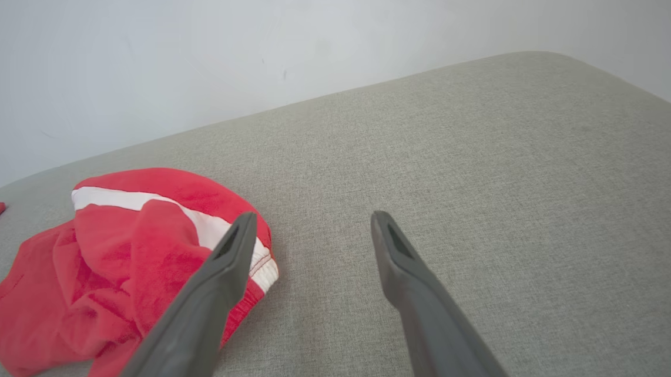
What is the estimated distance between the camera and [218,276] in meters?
0.076

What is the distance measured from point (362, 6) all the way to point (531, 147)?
1.274ft

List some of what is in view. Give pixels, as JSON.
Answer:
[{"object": "garment", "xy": [123, 255]}]

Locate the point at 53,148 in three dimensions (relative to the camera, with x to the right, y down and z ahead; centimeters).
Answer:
(-65.4, -9.4, 61.6)

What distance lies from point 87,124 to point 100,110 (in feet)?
0.179

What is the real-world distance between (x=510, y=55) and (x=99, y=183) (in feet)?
1.832

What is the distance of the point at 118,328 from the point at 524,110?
1.220 ft

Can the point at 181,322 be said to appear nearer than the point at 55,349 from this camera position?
Yes

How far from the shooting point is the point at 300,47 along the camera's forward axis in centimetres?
52.6

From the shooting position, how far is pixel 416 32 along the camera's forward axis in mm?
525

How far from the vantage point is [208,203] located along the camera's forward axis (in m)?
0.222

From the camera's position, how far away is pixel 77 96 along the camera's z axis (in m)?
0.548

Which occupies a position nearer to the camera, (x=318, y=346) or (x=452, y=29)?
(x=318, y=346)

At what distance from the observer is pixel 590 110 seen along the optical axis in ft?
0.915

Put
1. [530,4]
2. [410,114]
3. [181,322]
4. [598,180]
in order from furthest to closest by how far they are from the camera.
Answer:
[530,4] > [410,114] > [598,180] > [181,322]

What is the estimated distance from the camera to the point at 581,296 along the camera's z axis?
160mm

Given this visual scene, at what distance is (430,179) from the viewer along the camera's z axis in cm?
23.9

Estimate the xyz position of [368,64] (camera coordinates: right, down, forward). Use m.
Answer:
(0.063, -0.238, 0.555)
